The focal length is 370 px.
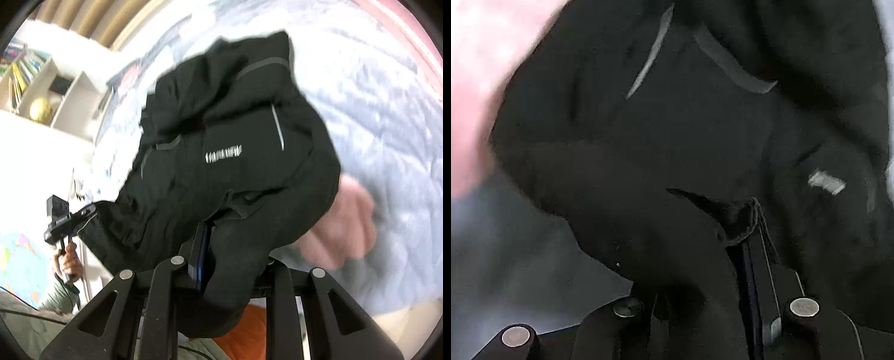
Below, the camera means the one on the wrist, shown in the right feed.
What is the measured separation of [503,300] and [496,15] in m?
0.175

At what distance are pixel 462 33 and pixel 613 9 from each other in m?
0.107

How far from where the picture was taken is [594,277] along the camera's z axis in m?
0.234

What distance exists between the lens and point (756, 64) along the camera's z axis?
31.6cm

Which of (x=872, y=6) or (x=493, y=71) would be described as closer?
(x=493, y=71)

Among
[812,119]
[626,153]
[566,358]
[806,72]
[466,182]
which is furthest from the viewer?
[812,119]

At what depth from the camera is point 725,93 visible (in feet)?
0.988

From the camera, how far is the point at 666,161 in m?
0.264

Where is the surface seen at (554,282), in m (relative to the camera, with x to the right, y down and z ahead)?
(-0.075, 0.065, 0.218)

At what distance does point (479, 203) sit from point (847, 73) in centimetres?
32.8

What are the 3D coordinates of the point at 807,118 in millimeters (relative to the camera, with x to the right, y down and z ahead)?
(144, -65, 371)

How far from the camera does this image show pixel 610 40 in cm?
23.9

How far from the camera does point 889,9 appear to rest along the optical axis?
2.221 feet

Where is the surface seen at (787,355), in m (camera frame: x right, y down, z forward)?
(0.024, 0.040, 0.072)

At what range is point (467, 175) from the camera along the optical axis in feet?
0.625

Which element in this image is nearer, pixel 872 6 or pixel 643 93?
pixel 643 93

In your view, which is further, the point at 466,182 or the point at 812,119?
the point at 812,119

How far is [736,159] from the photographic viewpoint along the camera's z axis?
0.995ft

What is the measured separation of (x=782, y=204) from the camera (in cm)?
32.6

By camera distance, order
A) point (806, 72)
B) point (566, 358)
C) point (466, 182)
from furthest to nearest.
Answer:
point (806, 72)
point (466, 182)
point (566, 358)

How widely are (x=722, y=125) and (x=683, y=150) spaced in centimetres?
4.6

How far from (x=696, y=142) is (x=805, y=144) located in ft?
0.483

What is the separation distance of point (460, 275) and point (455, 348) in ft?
0.151
